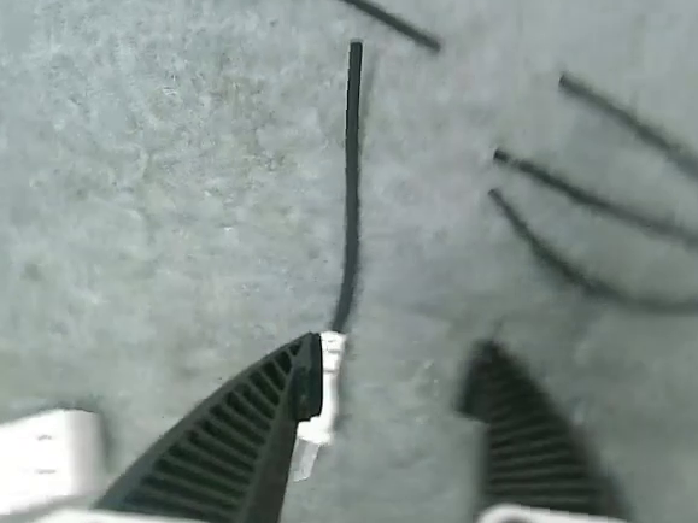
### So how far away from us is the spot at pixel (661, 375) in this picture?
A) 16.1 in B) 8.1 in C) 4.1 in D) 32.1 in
B)

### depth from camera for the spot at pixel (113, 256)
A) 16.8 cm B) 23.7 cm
B)

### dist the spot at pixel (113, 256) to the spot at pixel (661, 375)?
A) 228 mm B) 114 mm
A)

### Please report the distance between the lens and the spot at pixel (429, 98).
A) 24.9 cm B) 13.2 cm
A)

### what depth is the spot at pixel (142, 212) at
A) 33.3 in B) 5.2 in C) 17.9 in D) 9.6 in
D)

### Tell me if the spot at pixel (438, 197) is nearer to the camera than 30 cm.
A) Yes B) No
A)

